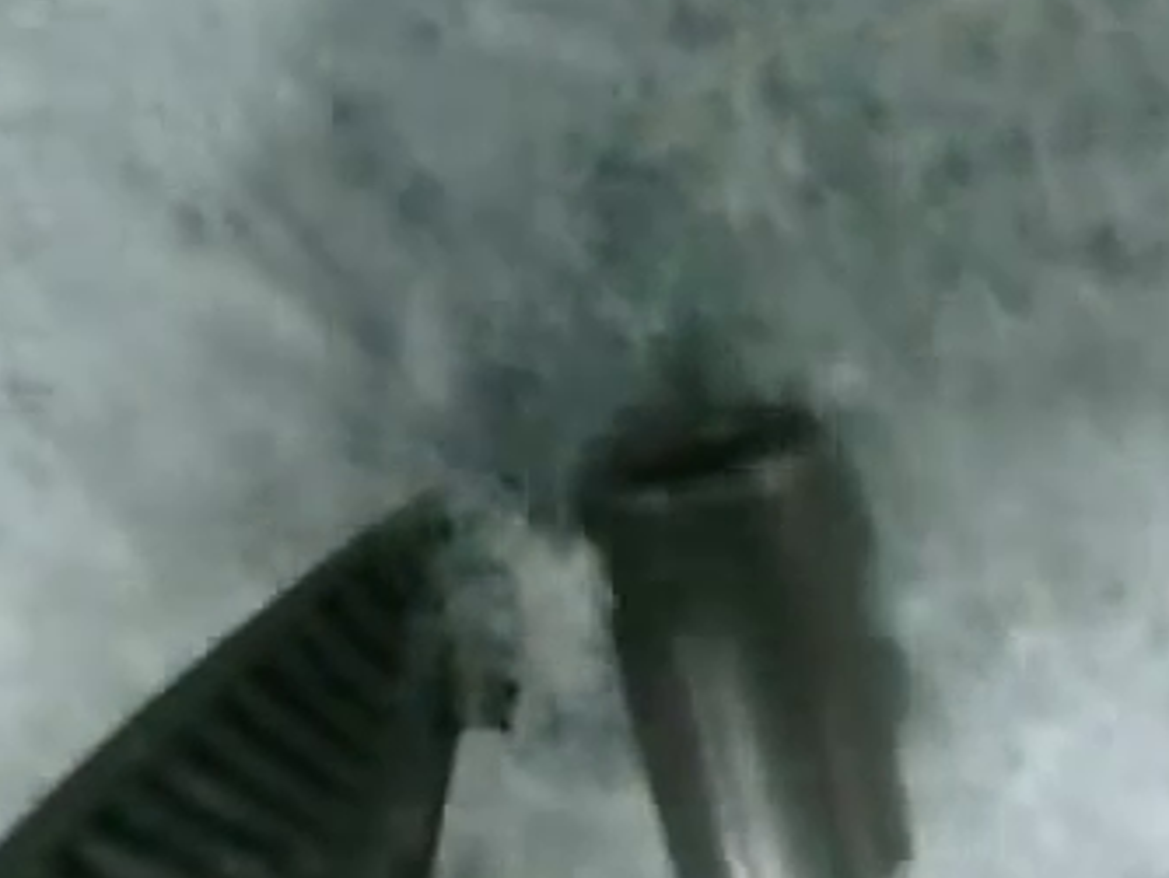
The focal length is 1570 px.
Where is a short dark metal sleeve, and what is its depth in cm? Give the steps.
Location: (750, 669)
Edges: (626, 709), (891, 644)
Apparent size = √((891 - 626)² + (709 - 644)²) = 273 px
Actual size ≈ 2.2 cm
Distance = focal length · actual size / apparent size = 1570 · 2.2 / 273 = 12.7 cm
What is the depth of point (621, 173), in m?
0.120
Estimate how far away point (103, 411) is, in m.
0.122
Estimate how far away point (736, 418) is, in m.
0.125
